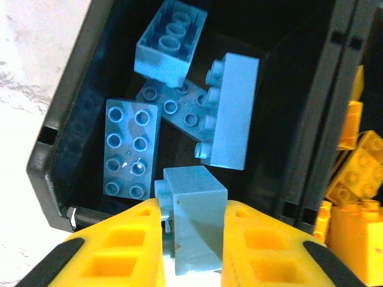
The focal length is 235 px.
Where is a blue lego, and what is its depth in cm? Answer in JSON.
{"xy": [194, 218], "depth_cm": 8.1}
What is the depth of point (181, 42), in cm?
14.9
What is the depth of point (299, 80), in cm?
12.9
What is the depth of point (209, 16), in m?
0.170
